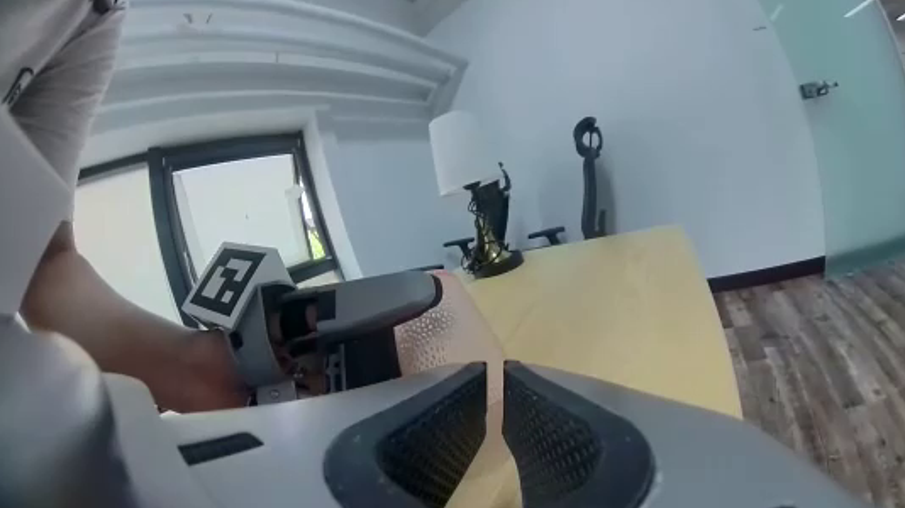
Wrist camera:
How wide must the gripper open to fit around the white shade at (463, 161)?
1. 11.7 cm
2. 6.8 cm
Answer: 1.
